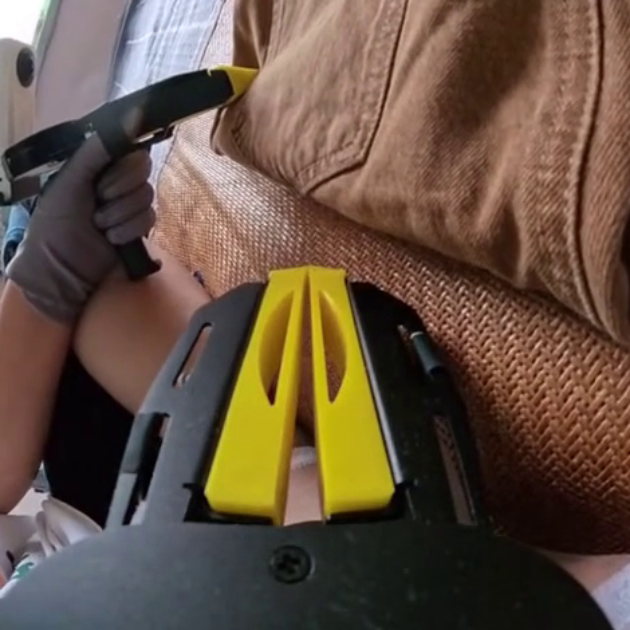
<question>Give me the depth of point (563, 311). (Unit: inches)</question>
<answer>5.1 inches</answer>
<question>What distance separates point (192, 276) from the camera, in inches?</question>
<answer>17.4 inches</answer>
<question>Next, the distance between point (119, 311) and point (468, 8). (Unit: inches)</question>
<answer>14.3 inches</answer>
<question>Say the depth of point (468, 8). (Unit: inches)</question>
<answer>3.9 inches</answer>
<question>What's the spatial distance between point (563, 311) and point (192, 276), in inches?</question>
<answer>15.8 inches</answer>
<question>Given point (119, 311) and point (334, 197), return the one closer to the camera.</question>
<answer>Point (334, 197)</answer>
